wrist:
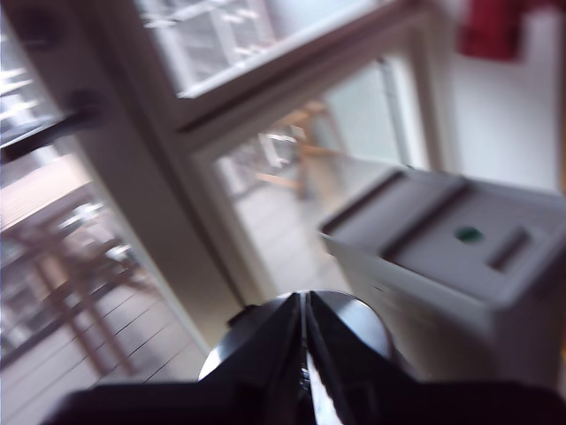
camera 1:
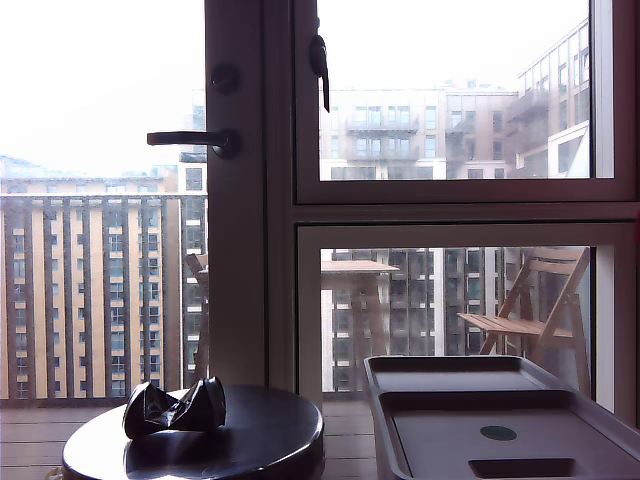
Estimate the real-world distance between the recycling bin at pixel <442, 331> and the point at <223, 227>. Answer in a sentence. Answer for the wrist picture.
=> The estimated distance from the point at <223, 227> to the recycling bin at pixel <442, 331> is 41.8 cm.
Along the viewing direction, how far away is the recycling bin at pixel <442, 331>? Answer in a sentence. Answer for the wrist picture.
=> The photo places the recycling bin at pixel <442, 331> at a depth of 62.8 cm.
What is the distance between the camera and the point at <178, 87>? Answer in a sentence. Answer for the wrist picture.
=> The point at <178, 87> appears at a camera distance of 65.6 cm.
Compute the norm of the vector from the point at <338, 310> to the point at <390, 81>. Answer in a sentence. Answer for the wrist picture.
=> The Euclidean distance from the point at <338, 310> to the point at <390, 81> measures 73.1 cm.
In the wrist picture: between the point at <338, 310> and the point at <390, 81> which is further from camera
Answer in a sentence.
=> Of the point at <338, 310> and the point at <390, 81>, the more remote from the camera is the point at <390, 81>.
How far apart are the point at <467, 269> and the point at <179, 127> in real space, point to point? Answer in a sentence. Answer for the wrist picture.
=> The 3D distance between the point at <467, 269> and the point at <179, 127> comes to 50.2 cm.
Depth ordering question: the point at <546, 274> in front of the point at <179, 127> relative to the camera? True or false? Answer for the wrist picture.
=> True
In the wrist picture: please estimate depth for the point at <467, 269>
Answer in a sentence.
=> The estimated depth of the point at <467, 269> from the camera is 57.9 cm.
